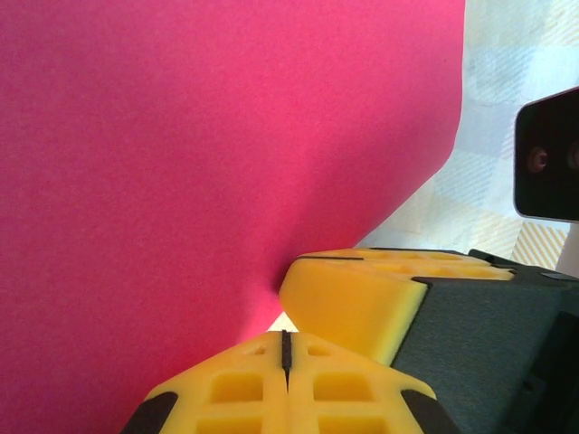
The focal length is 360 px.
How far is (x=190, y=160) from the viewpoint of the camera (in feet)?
0.242

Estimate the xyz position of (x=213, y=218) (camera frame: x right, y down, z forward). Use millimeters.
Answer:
(-17, 0, 83)

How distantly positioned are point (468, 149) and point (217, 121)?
18.4cm

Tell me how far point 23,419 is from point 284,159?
0.077 meters

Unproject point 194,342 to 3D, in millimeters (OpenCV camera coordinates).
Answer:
(-23, 32, 91)

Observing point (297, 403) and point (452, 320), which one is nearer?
point (297, 403)

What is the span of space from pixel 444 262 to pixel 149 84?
95 mm

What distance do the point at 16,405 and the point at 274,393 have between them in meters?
0.047

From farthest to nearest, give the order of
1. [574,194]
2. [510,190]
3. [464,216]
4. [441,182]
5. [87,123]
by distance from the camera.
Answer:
1. [510,190]
2. [464,216]
3. [441,182]
4. [574,194]
5. [87,123]

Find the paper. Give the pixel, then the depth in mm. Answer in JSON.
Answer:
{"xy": [208, 154], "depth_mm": 76}

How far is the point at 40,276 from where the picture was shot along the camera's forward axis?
0.060 meters

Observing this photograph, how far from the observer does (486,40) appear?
177 mm

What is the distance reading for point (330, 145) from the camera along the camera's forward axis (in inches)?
4.20

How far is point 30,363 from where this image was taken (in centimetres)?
6.4

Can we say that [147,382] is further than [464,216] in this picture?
No

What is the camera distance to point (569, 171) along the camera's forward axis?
0.115 m

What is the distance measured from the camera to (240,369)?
2.82 inches

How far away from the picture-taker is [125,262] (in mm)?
71
